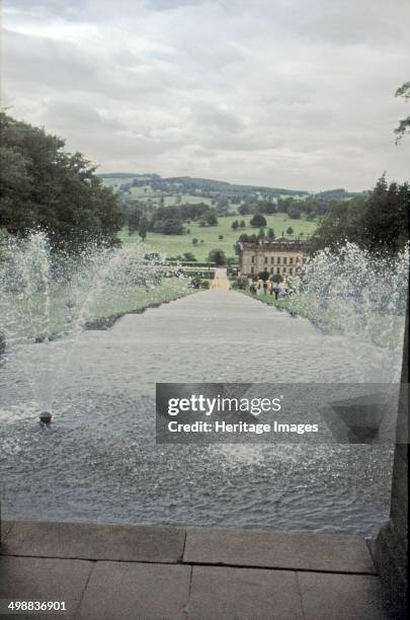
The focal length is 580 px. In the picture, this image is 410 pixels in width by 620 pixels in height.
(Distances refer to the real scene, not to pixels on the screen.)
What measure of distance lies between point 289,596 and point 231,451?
299cm

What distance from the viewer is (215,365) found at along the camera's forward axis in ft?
38.6

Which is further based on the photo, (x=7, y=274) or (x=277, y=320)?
(x=7, y=274)

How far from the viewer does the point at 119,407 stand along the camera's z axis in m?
8.04

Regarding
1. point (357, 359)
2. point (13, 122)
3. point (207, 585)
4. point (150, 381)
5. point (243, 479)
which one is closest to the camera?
point (207, 585)

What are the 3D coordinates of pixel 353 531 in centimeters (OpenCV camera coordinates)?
(115, 171, 451)

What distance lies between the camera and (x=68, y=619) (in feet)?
10.2

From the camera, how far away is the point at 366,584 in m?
3.48

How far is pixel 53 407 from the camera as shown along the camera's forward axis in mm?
7871

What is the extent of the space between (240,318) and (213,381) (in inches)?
572

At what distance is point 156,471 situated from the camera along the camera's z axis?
224 inches

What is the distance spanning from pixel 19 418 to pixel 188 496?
313cm

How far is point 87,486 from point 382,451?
10.7 ft

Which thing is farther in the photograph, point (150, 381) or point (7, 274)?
point (7, 274)

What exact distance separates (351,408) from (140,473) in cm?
383

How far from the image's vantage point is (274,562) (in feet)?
12.1

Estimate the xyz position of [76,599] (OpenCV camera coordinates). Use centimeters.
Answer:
(-72, 162, 327)

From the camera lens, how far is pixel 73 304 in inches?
1078

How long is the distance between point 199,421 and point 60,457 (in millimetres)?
2094

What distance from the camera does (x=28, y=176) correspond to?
34.7 meters

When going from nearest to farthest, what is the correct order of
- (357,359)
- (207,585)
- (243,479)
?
(207,585)
(243,479)
(357,359)

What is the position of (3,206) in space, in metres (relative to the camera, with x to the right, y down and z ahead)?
(-11.38, -5.86, 32.91)

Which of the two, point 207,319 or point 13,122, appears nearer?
point 207,319
